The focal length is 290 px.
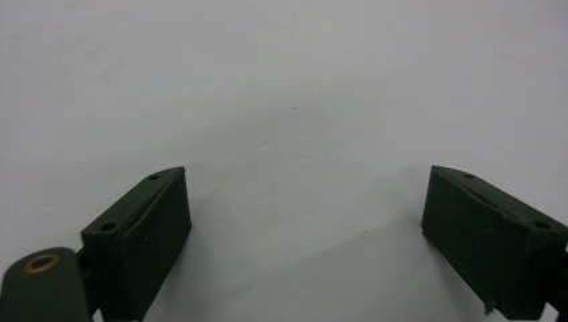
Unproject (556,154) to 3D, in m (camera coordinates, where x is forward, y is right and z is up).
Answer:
(0.130, 0.123, 0.003)

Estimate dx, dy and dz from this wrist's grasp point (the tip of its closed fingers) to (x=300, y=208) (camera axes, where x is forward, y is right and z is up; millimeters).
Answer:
(3, -3, -12)

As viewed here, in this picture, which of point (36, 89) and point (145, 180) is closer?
point (145, 180)

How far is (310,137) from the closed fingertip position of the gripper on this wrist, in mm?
27

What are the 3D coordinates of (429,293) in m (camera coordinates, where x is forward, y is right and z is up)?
(0.102, 0.051, -0.047)

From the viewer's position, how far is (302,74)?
0.149 m

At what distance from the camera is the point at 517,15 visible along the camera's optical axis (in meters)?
0.178

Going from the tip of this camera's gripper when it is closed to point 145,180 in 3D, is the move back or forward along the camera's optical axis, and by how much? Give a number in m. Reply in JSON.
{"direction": "back", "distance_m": 0.029}

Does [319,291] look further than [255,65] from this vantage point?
No

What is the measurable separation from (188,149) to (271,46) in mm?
75

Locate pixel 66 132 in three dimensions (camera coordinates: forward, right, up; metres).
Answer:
(0.132, -0.100, 0.013)

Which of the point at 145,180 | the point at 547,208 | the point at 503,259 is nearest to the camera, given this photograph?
the point at 503,259

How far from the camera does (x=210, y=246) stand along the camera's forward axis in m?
0.109

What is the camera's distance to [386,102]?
142 mm

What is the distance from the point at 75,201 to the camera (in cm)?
11.6

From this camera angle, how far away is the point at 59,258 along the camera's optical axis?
57 millimetres

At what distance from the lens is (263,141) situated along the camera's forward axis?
13.1cm

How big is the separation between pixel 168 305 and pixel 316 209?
6.3 cm

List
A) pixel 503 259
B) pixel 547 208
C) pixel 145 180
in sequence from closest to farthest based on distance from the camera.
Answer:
pixel 503 259 → pixel 145 180 → pixel 547 208

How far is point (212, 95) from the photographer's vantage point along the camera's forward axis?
142 mm

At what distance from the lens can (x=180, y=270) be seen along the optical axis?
105 mm

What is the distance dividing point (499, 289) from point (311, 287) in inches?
2.23

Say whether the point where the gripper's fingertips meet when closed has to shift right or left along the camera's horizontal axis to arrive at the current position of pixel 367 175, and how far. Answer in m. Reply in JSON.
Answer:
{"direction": "right", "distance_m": 0.026}

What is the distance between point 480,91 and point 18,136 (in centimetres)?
22.1

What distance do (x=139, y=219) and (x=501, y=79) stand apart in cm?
17.9

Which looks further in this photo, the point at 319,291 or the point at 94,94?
the point at 94,94

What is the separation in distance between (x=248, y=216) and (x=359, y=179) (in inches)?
1.92
